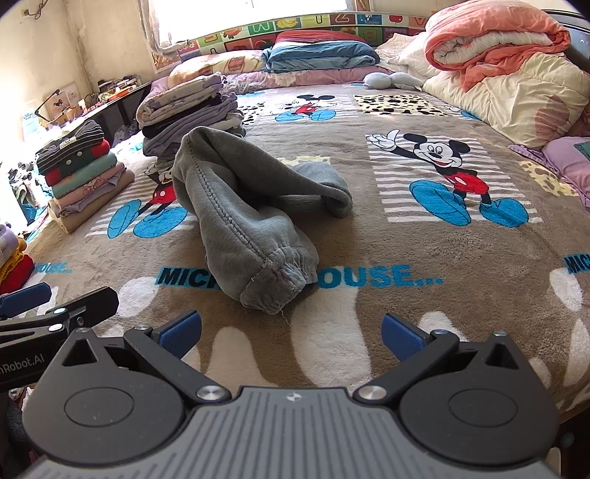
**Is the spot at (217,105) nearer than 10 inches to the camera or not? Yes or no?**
no

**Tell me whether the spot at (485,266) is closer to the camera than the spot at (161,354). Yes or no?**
no

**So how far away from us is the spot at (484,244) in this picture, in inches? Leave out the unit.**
11.9

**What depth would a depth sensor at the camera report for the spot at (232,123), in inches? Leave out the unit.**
25.2

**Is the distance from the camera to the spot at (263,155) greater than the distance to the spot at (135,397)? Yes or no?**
yes

